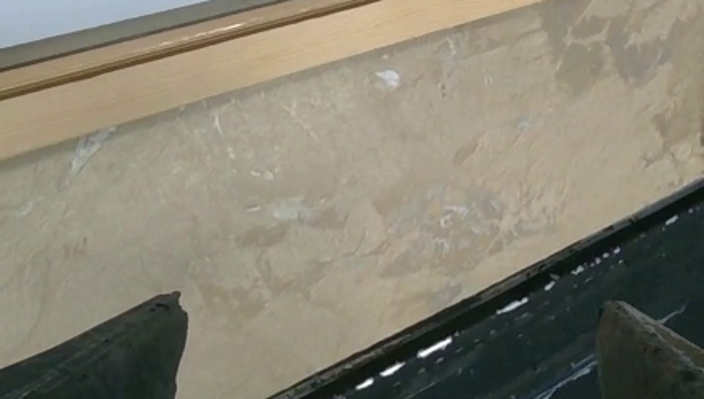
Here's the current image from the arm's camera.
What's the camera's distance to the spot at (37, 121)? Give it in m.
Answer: Approx. 0.207 metres
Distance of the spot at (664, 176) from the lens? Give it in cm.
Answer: Approx. 34.7 centimetres
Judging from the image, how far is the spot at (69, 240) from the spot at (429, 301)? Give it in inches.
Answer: Approx. 5.8 inches
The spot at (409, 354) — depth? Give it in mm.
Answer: Approx. 309 millimetres
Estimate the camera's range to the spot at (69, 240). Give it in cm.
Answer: Approx. 22.4 centimetres
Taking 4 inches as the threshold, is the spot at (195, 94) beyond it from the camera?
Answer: Yes
